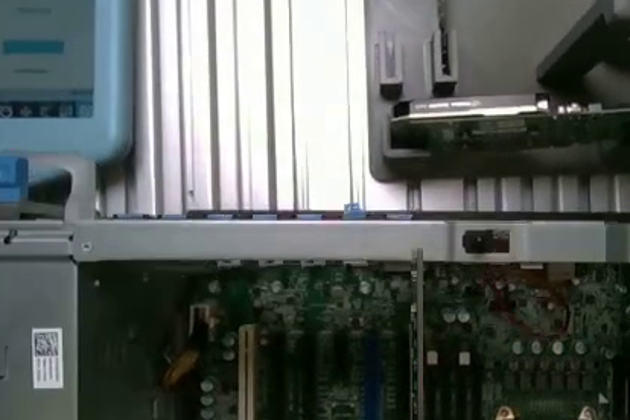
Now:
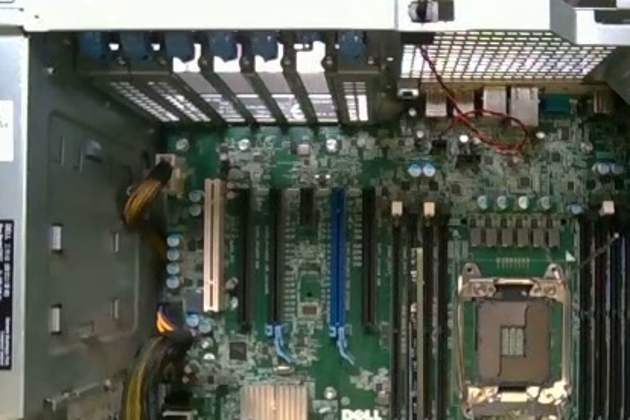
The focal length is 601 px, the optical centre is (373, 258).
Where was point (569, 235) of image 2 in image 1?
[603, 377]
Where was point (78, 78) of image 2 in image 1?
[120, 271]
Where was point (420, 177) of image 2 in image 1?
[454, 322]
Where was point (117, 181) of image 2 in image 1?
[154, 347]
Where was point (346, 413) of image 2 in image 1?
out of view
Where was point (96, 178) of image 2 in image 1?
[137, 358]
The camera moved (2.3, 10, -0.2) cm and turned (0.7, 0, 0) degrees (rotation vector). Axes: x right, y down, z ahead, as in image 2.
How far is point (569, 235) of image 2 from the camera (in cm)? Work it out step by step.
Match in image 1: (603, 377)
Lens distortion: small
With the camera's turn undone = (603, 377) rotated by (-0.7, 0, 0) degrees = (604, 385)
Parallax in y = 385 - 235 = 150 px
Pixels from centre = 385 - 258 = 127 px
Depth = (focal length * move down - pixels from centre * move ahead) / parallax = (601 * 10 - 127 * (-0.2)) / 150 = (6010 - (-25.4)) / 150 = 6035.4 / 150 = 40.2 cm
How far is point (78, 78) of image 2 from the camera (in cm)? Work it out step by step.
Match in image 1: (120, 271)
Lens distortion: small
With the camera's turn undone = (120, 271) rotated by (-0.7, 0, 0) degrees = (120, 278)
Parallax in y = 278 - 78 = 200 px
Pixels from centre = 278 - 258 = 20 px
Depth = (focal length * move down - pixels from centre * move ahead) / parallax = (601 * 10 - 20 * (-0.2)) / 200 = (6010 - (-4)) / 200 = 6014 / 200 = 30.1 cm
